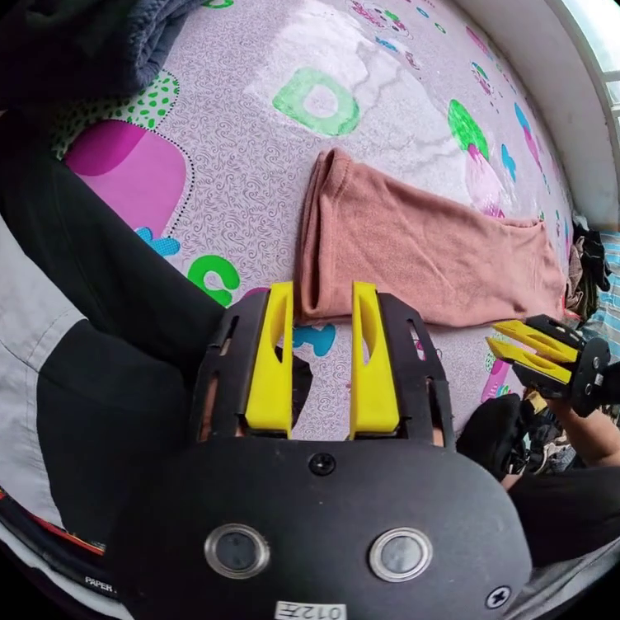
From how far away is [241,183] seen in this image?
20.5 centimetres

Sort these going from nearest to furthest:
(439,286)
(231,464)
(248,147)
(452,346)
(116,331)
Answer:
1. (231,464)
2. (116,331)
3. (248,147)
4. (439,286)
5. (452,346)

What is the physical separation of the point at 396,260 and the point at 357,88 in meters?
0.256

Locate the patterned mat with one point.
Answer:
[246, 134]

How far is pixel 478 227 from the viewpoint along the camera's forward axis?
0.330 metres

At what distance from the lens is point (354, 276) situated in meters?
0.246

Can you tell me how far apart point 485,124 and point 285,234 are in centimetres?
62.4

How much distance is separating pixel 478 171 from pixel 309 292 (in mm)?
465

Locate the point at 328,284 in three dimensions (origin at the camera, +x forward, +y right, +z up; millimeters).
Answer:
(217, 17, 24)

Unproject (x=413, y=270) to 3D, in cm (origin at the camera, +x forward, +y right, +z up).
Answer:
(28.4, 13.7, 5.1)

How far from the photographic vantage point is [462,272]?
332mm

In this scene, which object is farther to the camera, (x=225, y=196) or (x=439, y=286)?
(x=439, y=286)

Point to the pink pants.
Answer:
[427, 257]

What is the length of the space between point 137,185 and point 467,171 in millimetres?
529

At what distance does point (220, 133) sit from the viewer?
186 millimetres

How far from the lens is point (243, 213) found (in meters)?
0.212

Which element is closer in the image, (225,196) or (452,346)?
(225,196)

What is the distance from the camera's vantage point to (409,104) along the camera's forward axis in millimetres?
264

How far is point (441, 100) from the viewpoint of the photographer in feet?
0.956
